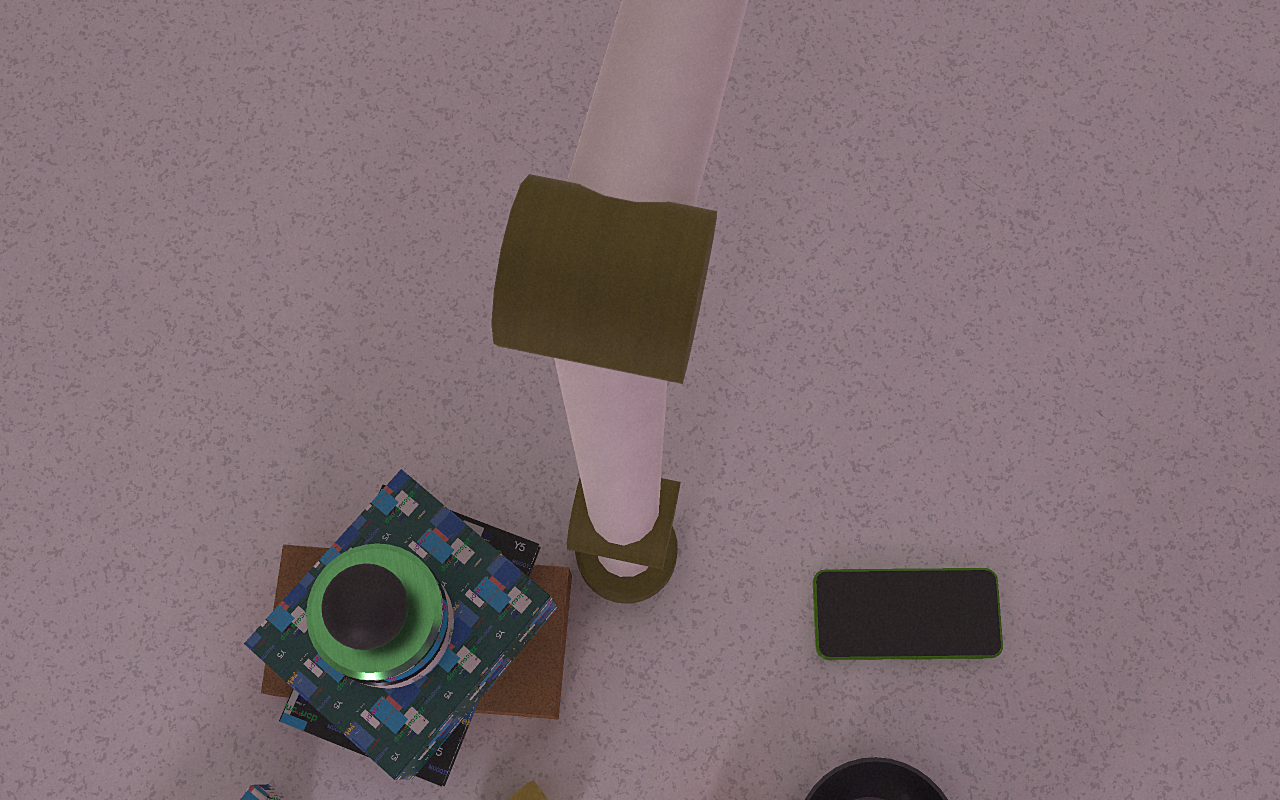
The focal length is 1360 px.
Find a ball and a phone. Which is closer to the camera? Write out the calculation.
Ball: pixel (365, 606), depth ≈ 79.5 cm
Phone: pixel (907, 614), depth ≈ 104.2 cm
Compare the depths: 79.5 < 104.2
Answer: ball
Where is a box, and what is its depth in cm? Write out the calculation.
Location: (470, 658)
Edges: (324, 715), (482, 539)
Span in pixels = √((482 − 324)² + (715 − 539)²) = 237 px
Actual span ≈ 15.5 cm
Depth = focal length × actual span ÷ span in pixels = 1360 × 15.5 ÷ 237 = 88.9 cm
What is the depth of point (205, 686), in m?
1.036
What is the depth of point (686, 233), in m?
0.436
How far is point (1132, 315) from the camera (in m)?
1.114
